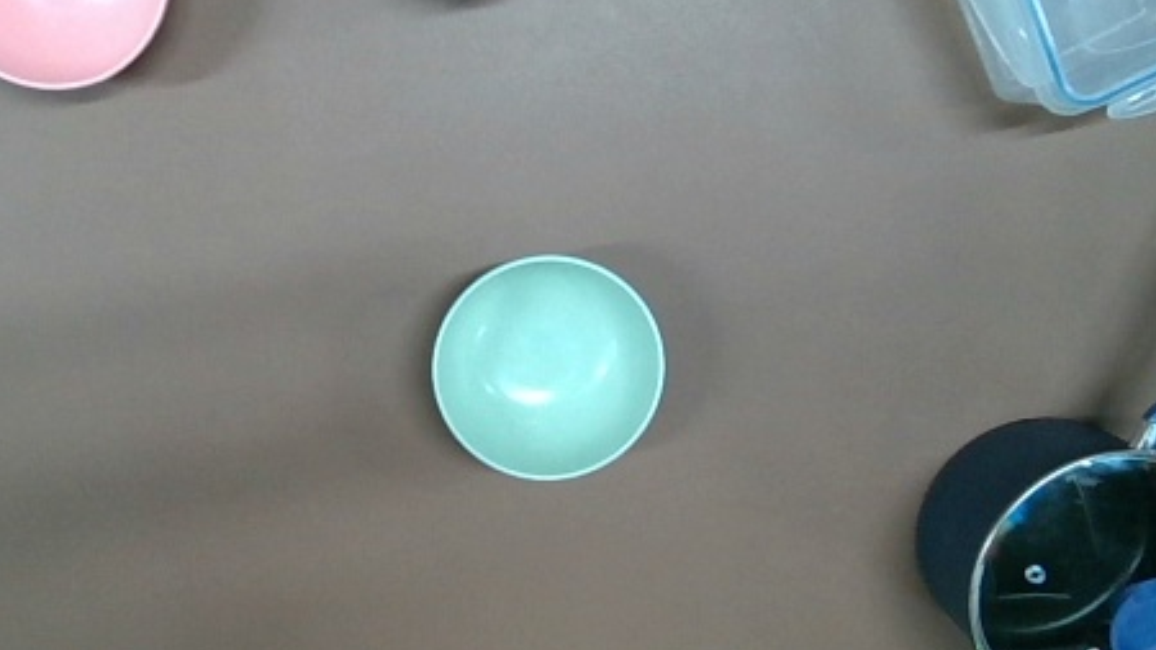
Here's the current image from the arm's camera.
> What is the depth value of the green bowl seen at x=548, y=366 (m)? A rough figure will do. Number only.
0.63
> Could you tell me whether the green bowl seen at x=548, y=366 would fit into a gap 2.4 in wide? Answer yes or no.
No.
